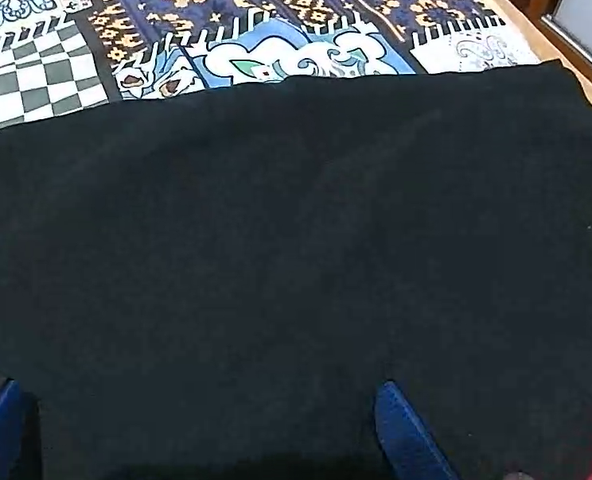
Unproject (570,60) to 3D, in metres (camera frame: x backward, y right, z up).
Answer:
(-1.161, 0.798, 0.497)

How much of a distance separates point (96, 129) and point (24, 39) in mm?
143

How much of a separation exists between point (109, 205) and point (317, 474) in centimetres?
10.4

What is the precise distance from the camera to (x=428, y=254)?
0.16 metres

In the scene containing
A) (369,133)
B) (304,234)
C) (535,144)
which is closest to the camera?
(304,234)

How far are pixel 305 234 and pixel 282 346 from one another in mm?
40

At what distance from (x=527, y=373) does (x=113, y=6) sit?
0.950ft

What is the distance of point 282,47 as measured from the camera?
0.25 metres

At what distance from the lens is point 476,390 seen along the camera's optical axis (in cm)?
13.7

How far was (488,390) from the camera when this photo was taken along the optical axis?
0.451 feet

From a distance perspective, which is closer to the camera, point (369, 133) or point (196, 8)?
point (369, 133)

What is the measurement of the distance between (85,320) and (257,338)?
50 millimetres

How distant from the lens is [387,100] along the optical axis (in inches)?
8.31

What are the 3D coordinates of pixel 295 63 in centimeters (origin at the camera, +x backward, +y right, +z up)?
(-24.6, 0.2, 9.3)

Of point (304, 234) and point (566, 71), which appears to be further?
point (566, 71)

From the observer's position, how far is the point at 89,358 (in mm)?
123

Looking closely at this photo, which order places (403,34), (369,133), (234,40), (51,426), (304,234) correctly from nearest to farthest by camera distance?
(51,426) → (304,234) → (369,133) → (234,40) → (403,34)

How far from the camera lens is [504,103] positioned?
235 millimetres

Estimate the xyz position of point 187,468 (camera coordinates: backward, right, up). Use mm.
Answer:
(-112, -26, -58)

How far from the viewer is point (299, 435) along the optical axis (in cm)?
12.1

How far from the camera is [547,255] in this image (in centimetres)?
17.6

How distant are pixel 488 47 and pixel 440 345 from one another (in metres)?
0.23

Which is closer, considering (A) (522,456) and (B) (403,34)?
(A) (522,456)
